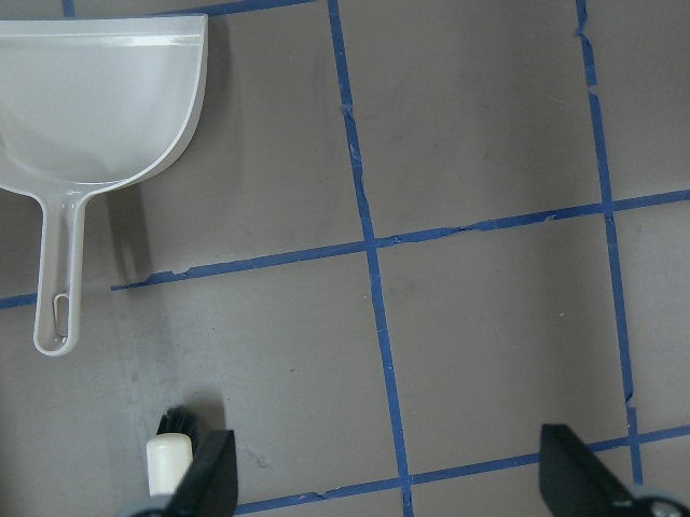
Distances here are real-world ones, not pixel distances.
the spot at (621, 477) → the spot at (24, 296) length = 619 mm.
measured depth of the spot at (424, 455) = 496 mm.
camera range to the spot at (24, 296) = 472 mm.
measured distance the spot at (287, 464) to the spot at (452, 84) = 403 mm.
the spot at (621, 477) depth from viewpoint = 508 mm.
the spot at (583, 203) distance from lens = 489 mm.
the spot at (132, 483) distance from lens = 486 mm.
